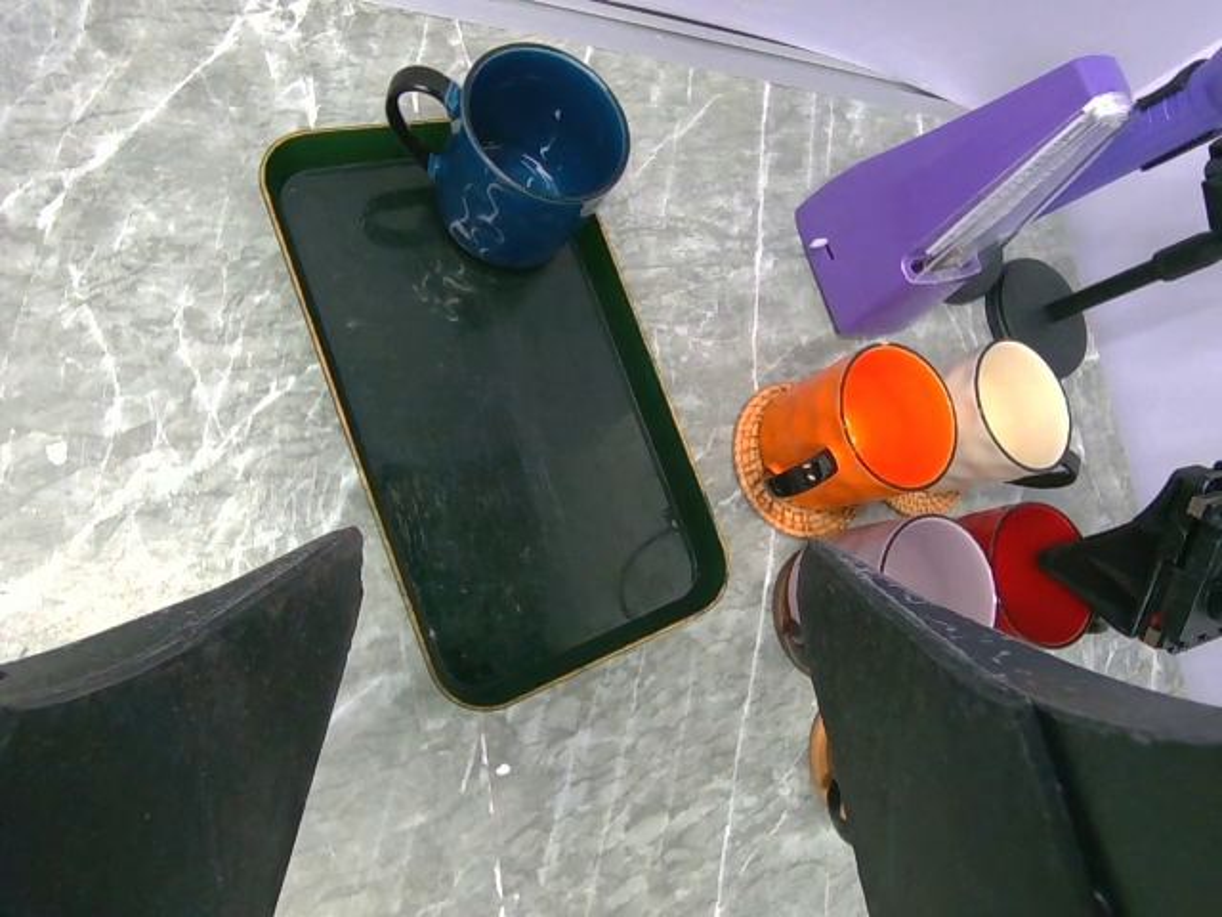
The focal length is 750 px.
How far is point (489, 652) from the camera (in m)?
0.39
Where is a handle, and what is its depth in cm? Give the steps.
Location: (816, 469)
Opposite edges: (772, 491), (835, 460)
Apparent size = √((835 − 772)² + (491 − 460)²) = 70 px
Real size ≈ 3.8 cm
Depth = focal length × real size / apparent size = 750 × 3.8 / 70 = 40.7 cm
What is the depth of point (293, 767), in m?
0.12
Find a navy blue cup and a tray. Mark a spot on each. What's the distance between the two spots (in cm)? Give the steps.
Navy blue cup: pixel (531, 157), depth ≈ 43.7 cm
Tray: pixel (527, 476), depth ≈ 42.1 cm
Gap in the image plane ≈ 18.7 cm
Depth gap = 43.7 − 42.1 = 1.6 cm
Total distance = √(gap in the image plane² + depth gap²) = √(18.7² + 1.6²) = 18.8 cm
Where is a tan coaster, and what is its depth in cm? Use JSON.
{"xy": [791, 520], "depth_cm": 48.4}
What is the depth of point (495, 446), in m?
0.42
